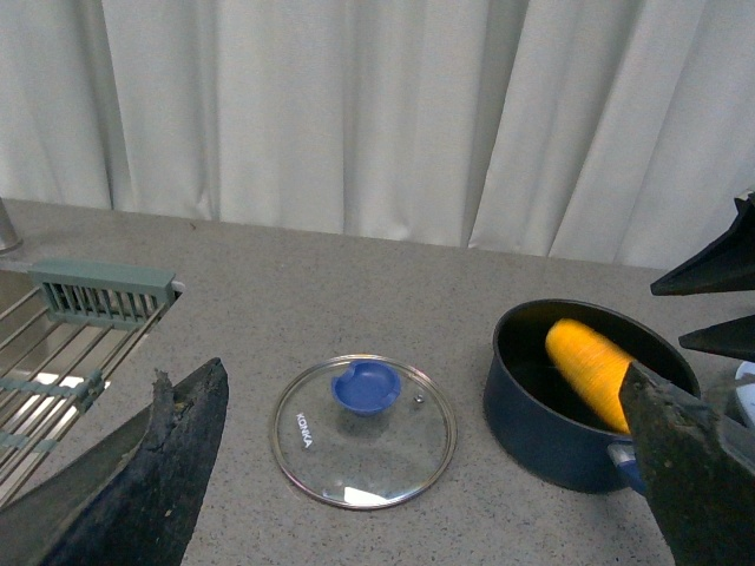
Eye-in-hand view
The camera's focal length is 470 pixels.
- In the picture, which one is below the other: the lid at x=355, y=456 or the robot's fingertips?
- The lid at x=355, y=456.
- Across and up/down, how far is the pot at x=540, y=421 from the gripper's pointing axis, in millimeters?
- Right: 119 millimeters, then down: 207 millimeters.
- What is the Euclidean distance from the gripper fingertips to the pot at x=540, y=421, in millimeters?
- About 304 millimeters.
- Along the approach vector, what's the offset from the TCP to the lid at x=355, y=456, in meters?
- About 0.202 meters.
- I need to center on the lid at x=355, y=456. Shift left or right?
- Left.
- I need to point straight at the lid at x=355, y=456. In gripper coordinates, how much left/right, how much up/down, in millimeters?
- Left: 28 millimeters, then down: 262 millimeters.
